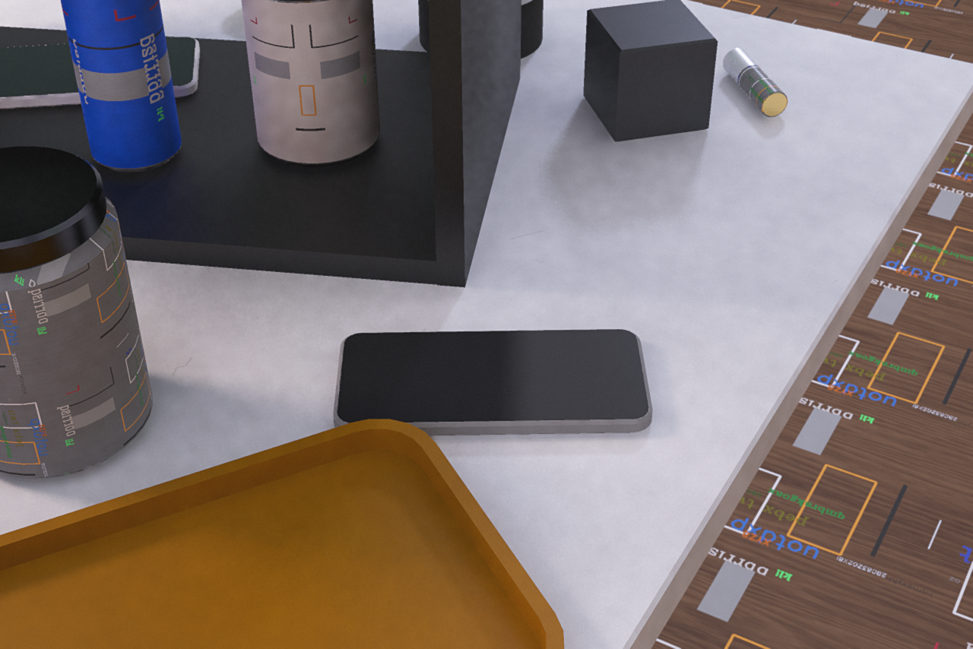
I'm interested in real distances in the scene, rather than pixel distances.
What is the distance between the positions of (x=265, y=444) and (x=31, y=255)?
0.146 metres

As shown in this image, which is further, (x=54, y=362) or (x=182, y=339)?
(x=182, y=339)

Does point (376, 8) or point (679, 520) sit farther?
point (376, 8)

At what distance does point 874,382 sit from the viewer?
209.5cm

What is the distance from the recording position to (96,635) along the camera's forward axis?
21.75 inches

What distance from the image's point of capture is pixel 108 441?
62.7 cm

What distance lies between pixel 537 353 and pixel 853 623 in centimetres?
117.6

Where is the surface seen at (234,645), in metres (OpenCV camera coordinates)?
(-0.100, 0.127, 0.548)

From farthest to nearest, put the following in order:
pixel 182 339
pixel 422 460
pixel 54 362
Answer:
1. pixel 182 339
2. pixel 422 460
3. pixel 54 362

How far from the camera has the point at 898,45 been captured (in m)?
3.005

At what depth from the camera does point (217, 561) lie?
0.584m

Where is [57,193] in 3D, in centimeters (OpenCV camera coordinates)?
(-18.0, -5.5, 58.2)

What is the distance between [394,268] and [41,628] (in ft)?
0.905

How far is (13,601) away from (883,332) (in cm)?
182.6

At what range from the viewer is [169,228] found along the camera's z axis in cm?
76.6

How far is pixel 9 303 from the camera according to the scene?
0.564m

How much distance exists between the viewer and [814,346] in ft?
2.320

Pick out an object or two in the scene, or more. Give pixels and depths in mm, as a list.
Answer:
- phone [496, 381]: 670 mm
- cube [648, 69]: 844 mm
